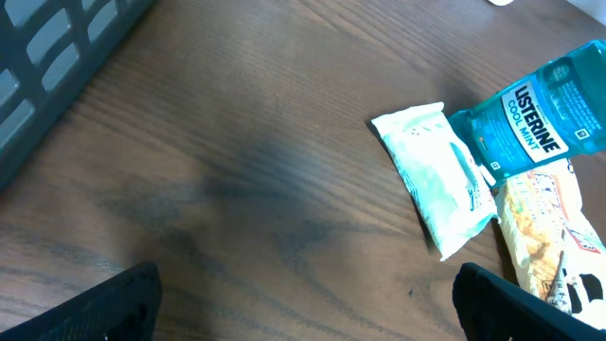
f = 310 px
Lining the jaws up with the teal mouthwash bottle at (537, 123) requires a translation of 17.1 cm right and 0.6 cm up.
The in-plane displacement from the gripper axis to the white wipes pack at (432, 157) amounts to 10.1 cm right and 2.4 cm down.
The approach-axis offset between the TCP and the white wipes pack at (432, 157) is 15.1 cm.
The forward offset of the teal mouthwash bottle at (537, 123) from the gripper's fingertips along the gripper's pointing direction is 14.5 cm.
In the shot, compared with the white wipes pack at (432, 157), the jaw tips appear lower.
